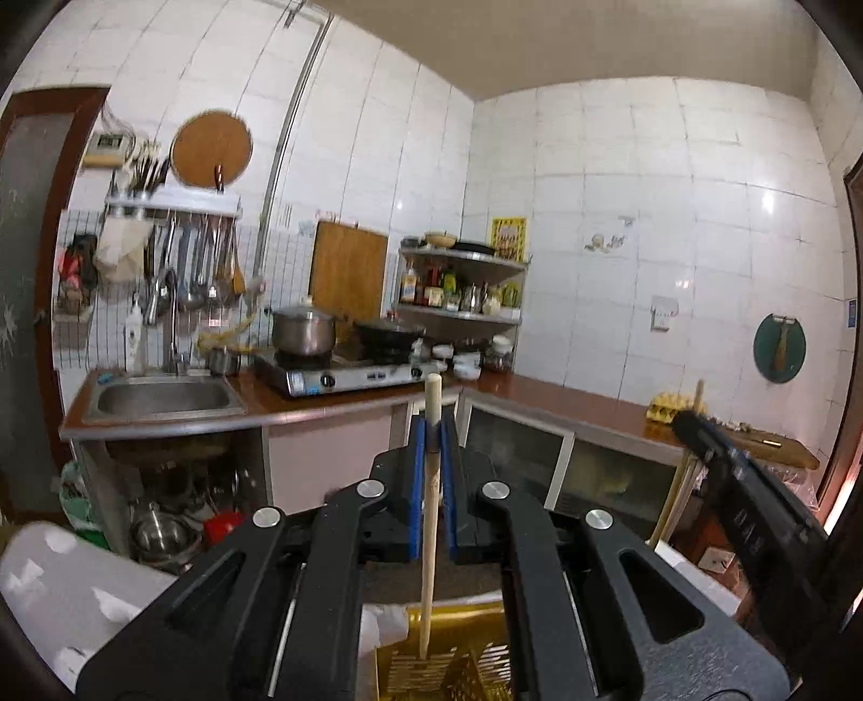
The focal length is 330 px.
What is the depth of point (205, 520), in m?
0.88
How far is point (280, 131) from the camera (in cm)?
118.7
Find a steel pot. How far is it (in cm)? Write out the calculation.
Pixel: (303, 329)
Edges: (302, 305), (303, 356)
Apparent size = √((303 - 302)² + (356 - 305)²) = 51 px
Actual size ≈ 17.9 cm
Distance = focal length · actual size / apparent size = 330 · 17.9 / 51 = 115.8 cm
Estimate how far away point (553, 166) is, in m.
1.76
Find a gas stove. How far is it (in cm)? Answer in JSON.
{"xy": [346, 371], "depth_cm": 112.7}
